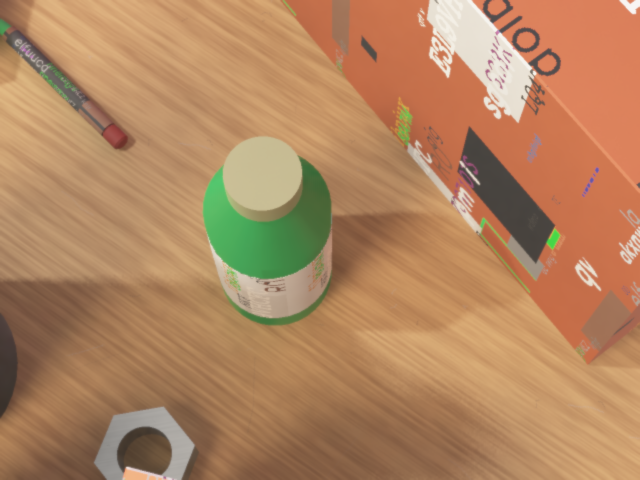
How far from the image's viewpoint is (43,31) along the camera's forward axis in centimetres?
66.3

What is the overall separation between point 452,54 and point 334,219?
0.143 meters

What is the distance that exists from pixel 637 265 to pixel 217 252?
16.8 centimetres

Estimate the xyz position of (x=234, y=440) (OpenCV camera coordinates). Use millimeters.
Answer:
(-39, 91, 599)

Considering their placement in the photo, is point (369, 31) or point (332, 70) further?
point (332, 70)

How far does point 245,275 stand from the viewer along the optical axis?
21.35 inches

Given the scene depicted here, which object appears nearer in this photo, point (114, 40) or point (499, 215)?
point (499, 215)

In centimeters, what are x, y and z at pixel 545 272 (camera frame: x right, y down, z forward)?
(9.8, 1.4, 57.7)

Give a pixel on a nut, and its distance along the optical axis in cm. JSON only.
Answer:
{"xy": [137, 428], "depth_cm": 58.2}

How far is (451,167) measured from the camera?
23.55 inches

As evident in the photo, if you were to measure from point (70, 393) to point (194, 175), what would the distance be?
0.119 metres

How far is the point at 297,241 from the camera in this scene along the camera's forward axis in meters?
0.523

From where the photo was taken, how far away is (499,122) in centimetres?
51.3

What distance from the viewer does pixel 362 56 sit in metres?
0.608

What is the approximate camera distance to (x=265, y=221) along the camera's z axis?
507mm

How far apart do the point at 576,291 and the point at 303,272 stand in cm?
11.6

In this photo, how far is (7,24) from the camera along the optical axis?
0.657m

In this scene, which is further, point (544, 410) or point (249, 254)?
point (544, 410)

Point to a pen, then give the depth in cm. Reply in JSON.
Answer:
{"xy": [63, 86], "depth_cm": 64.5}
